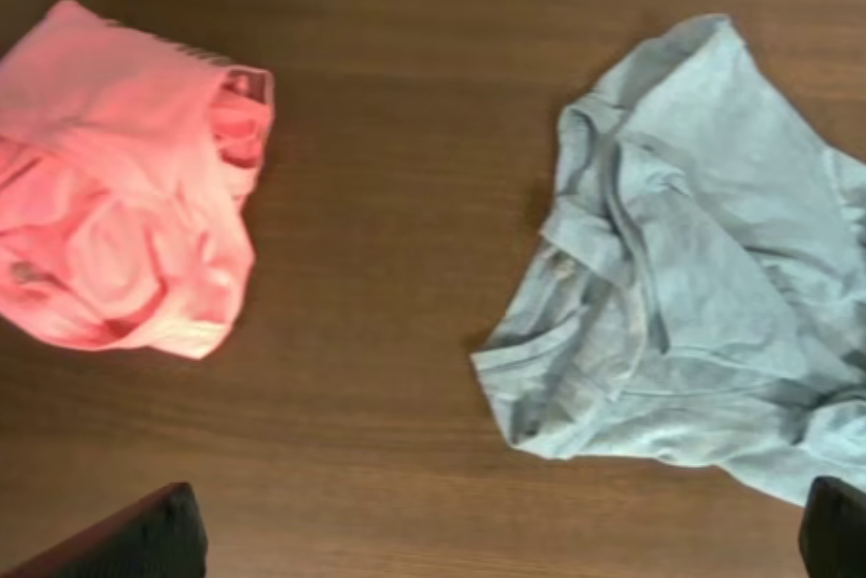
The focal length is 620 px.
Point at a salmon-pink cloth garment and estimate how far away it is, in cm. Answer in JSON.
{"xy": [82, 182], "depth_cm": 39.5}
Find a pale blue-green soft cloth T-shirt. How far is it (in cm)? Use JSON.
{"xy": [783, 325], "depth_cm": 38.8}
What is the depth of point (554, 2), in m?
0.464
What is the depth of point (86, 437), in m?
0.407
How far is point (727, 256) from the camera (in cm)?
39.2
